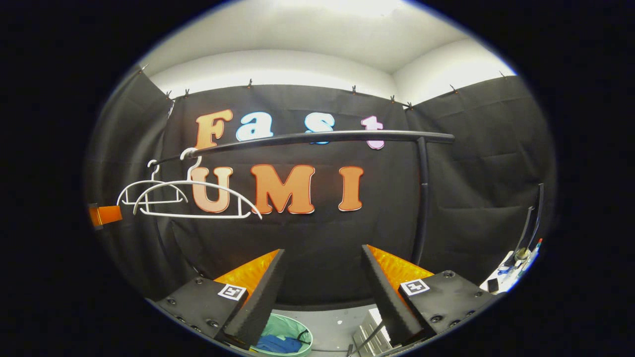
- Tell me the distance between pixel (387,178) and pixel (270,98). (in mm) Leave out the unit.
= 1055
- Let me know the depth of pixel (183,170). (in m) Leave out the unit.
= 0.706
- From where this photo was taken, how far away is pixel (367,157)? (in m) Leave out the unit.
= 1.035
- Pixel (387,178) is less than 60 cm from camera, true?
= no
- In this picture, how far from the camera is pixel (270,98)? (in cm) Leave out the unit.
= 94.7
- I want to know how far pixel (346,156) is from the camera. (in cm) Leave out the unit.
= 99.9
